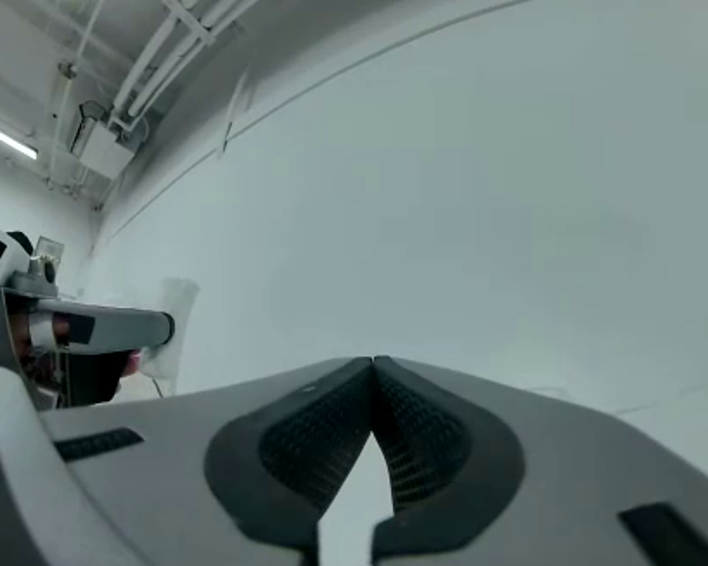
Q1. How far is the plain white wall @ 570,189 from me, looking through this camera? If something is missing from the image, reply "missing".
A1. About 371 millimetres.

